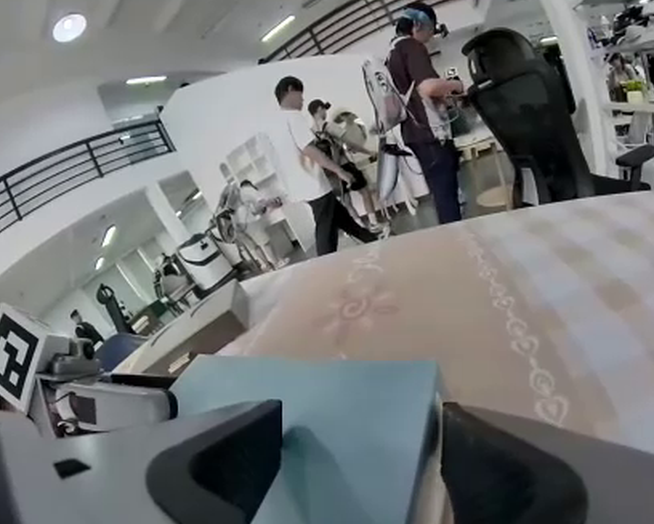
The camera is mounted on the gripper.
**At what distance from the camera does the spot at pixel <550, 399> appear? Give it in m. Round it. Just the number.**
0.09

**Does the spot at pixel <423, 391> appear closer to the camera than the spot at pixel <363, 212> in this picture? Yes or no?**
Yes

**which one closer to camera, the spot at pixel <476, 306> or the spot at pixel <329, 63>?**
spot at pixel <476, 306>

